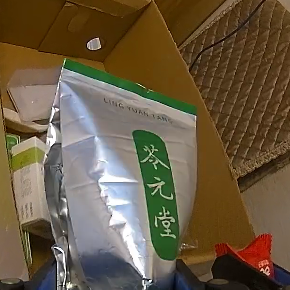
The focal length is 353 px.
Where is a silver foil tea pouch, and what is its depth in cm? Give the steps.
Pixel: (118, 183)
Edge pixels: (50, 216), (187, 227)
Span in the image = √((187 - 50)² + (227 - 216)²) = 137 px
Actual span ≈ 5.5 cm
Depth = focal length × actual span / span in the image = 353 × 5.5 / 137 = 14.2 cm
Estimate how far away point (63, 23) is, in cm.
41.0
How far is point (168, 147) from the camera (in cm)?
15.8
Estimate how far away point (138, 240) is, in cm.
12.8
